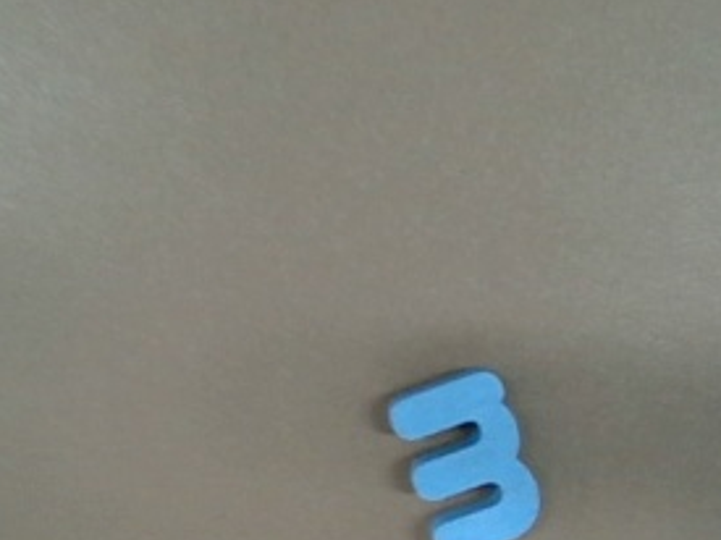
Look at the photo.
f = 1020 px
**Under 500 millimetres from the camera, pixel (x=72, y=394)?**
Yep.

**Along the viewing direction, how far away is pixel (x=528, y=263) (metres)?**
0.217

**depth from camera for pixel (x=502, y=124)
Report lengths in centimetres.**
21.6

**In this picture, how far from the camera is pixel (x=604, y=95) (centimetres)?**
21.7

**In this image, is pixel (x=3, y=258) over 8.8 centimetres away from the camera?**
Yep.

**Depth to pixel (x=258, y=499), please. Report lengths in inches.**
8.4

